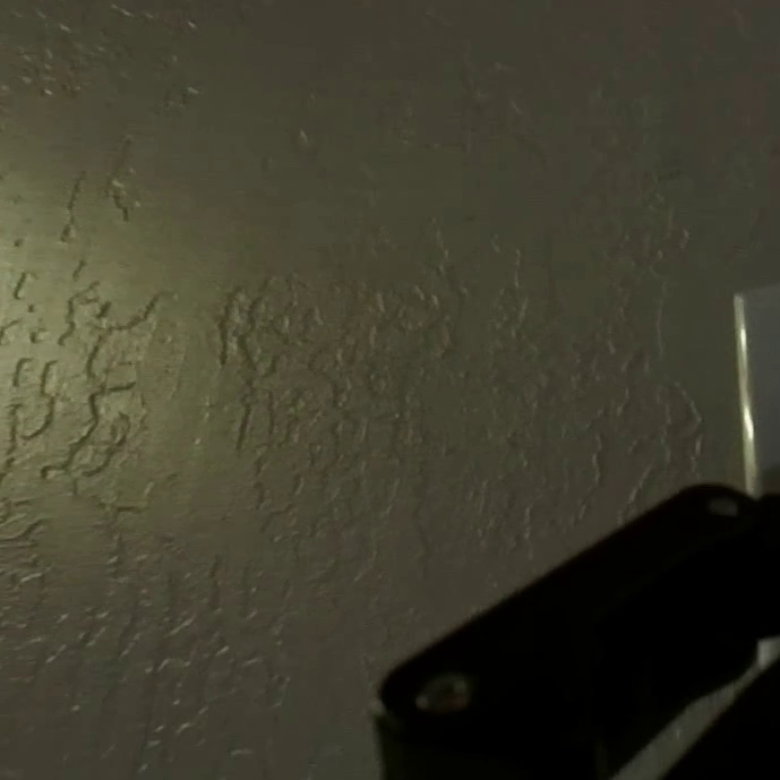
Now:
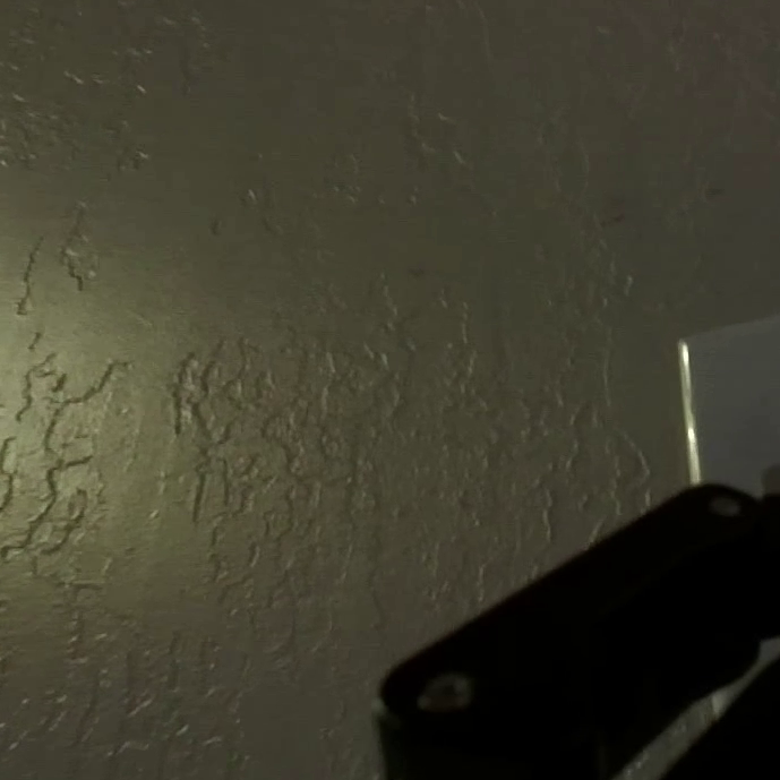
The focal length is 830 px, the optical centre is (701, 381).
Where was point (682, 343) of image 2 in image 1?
[737, 298]
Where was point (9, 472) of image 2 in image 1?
[51, 395]
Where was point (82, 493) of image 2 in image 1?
[124, 417]
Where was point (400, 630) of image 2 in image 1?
[444, 563]
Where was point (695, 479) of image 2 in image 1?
[746, 430]
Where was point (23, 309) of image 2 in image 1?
[66, 237]
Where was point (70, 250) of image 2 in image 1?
[116, 181]
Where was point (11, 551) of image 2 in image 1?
[52, 472]
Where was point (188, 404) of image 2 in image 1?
[234, 336]
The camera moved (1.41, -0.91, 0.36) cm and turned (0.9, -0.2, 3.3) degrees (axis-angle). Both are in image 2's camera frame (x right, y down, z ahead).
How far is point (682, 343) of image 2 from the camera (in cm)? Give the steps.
Match in image 1: (737, 298)
Lens distortion: small
Corrected for the turn = (737, 298) rotated by (-0.9, 0.2, -3.3) degrees = (735, 309)
Shift in x = 735 − 682 = 53 px
Pixels from centre = 735 − 701 = 34 px
Depth = (focal length × move right − pixels from centre × move ahead) / shift = (830 × 1.41 − 34 × 0.36) / 53 = (1170.3 − 12.24) / 53 = 1158.06 / 53 = 21.9 cm
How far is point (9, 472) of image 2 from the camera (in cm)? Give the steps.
Match in image 1: (51, 395)
Lens distortion: small
Corrected for the turn = (51, 395) rotated by (-0.9, 0.2, -3.3) degrees = (57, 445)
Shift in x = 57 − 9 = 48 px
Pixels from centre = 57 − 701 = -644 px
Depth = (focal length × move right − pixels from centre × move ahead) / shift = (830 × 1.41 − (-644) × 0.36) / 48 = (1170.3 − (-231.84)) / 48 = 1402.14 / 48 = 29.2 cm
